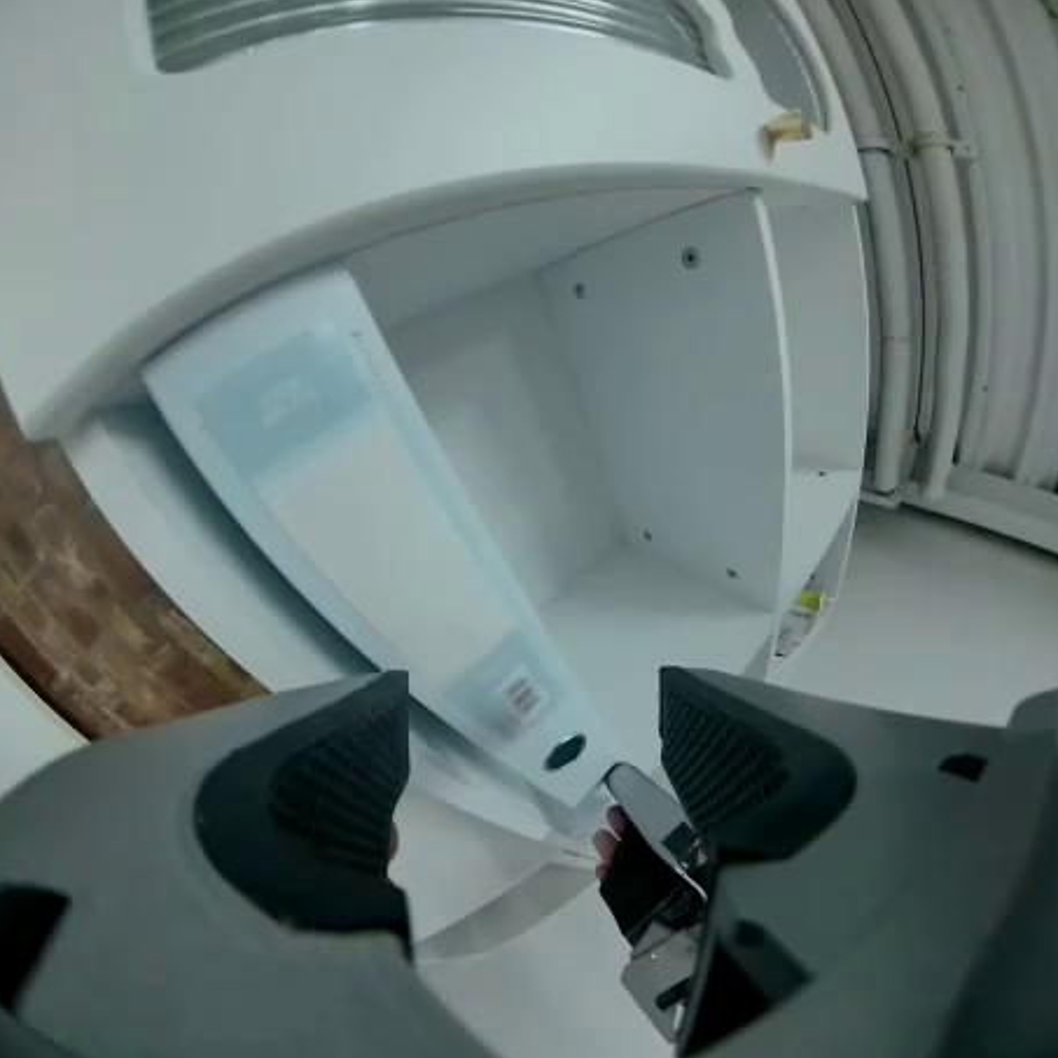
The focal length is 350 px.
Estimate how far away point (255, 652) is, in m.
0.083
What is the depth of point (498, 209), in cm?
9.6
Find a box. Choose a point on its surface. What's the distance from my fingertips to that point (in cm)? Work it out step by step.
Where the fingertips would meet: pixel (563, 662), depth ≈ 11.0 cm
Box: pixel (342, 503), depth ≈ 8.6 cm
Ahead = object depth - fingertip depth = 8.6 - 11.0 = -2.4 cm
Right of the fingertips ≈ -6.0 cm
Down from the fingertips ≈ -5.3 cm
Total distance = √(ahead² + right² + down²) = √((-2.4)² + (-6.0)² + (-5.3)²) = 8.4 cm
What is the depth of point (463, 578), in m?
0.112
